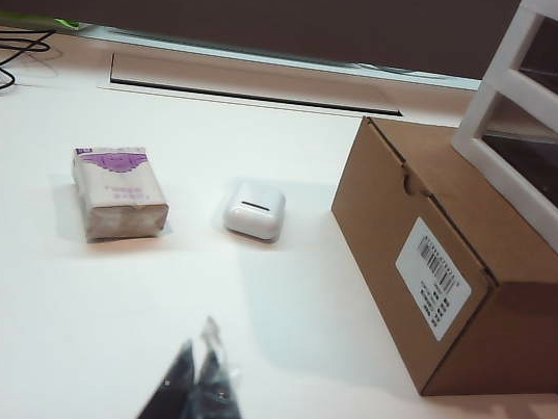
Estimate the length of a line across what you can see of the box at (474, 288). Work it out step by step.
True size ~ 18.8 cm
Opposite edges: (395, 121), (523, 392)
Size in pixels = sqrt((523 - 395)**2 + (392 - 121)**2) = 300 px
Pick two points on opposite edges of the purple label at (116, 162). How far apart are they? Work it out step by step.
True size ~ 3.7 cm
Opposite edges: (89, 162), (142, 162)
Size in pixels = 142 - 89 = 53 px
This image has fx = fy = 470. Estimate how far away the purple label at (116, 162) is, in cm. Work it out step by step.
Distance = focal length * true size / size in pixels = 470 * 3.7 / 53 = 32.8 cm
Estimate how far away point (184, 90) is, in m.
0.547
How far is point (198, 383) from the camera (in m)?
0.245
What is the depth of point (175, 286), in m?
0.297
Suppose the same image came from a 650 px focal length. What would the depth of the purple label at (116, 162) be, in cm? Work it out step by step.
Distance = focal length * true size / size in pixels = 650 * 3.7 / 53 = 45.4 cm
